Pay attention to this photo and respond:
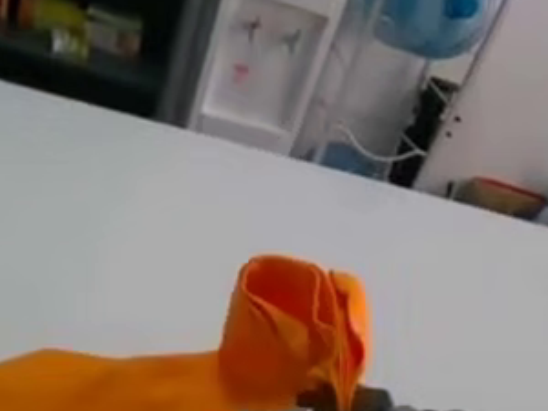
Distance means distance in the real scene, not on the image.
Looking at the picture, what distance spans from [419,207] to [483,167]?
166.7 centimetres

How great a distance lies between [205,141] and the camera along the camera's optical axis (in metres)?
0.621

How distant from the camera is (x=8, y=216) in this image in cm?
41.9

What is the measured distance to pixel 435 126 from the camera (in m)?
1.854

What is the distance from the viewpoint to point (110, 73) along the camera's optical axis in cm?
158.1

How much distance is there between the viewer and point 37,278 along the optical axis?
37.8 centimetres

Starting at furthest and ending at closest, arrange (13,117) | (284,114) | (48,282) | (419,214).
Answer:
1. (284,114)
2. (419,214)
3. (13,117)
4. (48,282)

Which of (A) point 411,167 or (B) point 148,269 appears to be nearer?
(B) point 148,269

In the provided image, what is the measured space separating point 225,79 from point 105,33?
0.373m

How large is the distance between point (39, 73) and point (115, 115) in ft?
4.389

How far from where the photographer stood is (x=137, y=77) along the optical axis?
162.1 cm

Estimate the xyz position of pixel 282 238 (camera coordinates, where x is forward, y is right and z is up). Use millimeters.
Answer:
(514, 8, -29)

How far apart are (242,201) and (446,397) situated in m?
0.243

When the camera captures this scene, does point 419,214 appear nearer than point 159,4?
Yes

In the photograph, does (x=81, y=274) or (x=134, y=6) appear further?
(x=134, y=6)

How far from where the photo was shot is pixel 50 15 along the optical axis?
164.5 cm

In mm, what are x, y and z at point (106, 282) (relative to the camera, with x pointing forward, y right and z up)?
(395, -108, -50)

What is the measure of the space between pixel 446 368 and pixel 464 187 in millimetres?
1891

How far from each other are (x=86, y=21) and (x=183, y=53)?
0.263 metres

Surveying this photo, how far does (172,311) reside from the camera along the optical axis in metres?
0.391

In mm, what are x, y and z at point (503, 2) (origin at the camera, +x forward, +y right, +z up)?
(1563, 592, 519)

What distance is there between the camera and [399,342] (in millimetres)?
441

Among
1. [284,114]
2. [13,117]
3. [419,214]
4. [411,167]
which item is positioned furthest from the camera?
[411,167]
